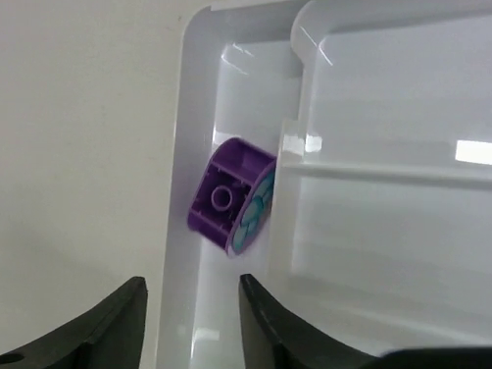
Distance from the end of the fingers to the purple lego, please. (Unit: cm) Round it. 7
